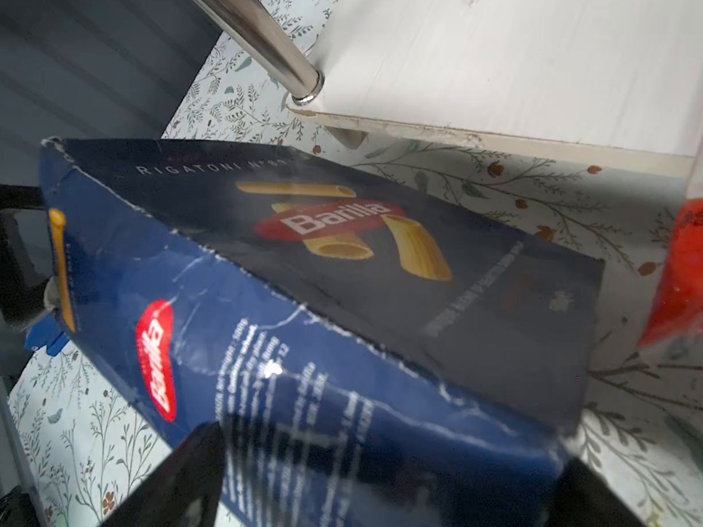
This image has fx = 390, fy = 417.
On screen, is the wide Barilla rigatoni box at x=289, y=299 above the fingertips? Yes.
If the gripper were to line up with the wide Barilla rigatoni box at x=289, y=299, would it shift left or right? For the wide Barilla rigatoni box at x=289, y=299, it's left.
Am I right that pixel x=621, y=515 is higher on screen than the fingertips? No.
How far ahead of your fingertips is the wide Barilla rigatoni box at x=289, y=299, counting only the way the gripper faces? About 0.6 centimetres.
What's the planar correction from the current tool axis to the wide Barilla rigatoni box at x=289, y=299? The alignment correction needed for the wide Barilla rigatoni box at x=289, y=299 in the gripper's frame is 1.6 centimetres to the left and 3.6 centimetres up.
